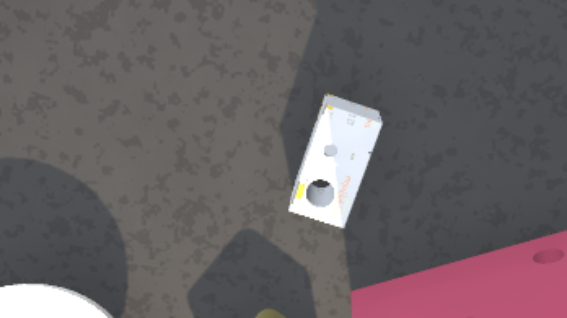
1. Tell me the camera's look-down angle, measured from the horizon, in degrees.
74
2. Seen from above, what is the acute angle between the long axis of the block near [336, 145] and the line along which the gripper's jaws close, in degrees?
71
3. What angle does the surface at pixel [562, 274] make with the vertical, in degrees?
0
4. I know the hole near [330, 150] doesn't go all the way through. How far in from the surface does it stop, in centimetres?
0.6
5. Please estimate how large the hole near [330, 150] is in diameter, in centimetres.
0.8
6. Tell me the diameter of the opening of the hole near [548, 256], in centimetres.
1.9
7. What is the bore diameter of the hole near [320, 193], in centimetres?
1.7
